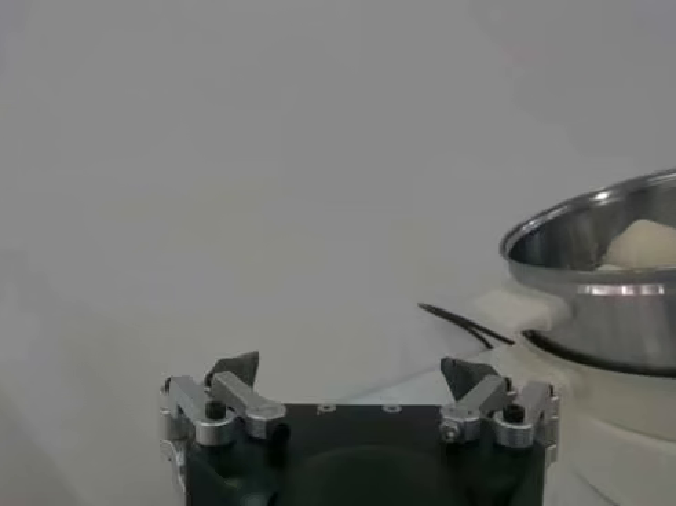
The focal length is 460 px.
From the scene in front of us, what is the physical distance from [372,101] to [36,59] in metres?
0.423

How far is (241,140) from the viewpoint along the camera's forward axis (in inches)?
23.49

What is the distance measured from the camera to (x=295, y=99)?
0.602m

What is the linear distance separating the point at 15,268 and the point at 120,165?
0.629 feet

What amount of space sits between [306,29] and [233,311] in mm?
388

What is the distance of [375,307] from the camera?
662 mm

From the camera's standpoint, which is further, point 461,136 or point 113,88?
point 461,136

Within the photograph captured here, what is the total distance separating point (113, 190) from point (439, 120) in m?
0.448

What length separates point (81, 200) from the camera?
1.881 feet

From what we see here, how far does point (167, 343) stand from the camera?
0.618 m

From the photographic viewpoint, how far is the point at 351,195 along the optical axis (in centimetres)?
63.1

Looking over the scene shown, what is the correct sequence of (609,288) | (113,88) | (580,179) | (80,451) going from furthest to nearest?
(580,179) > (80,451) > (113,88) > (609,288)

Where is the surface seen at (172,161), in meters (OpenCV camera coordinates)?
(-0.215, -0.119, 0.586)

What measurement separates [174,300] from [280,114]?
288 millimetres

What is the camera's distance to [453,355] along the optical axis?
69.7cm

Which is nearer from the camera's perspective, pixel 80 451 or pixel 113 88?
pixel 113 88

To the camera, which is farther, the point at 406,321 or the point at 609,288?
the point at 406,321

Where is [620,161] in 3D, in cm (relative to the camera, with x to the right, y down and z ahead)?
(42.6, -13.8, 69.6)

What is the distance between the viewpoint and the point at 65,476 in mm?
623

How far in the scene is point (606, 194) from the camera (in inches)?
19.56

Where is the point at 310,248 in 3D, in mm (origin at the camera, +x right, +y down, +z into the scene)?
(-39, -7, 632)

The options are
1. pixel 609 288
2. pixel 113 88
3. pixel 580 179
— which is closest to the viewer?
pixel 609 288

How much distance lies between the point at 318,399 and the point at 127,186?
39.9 cm
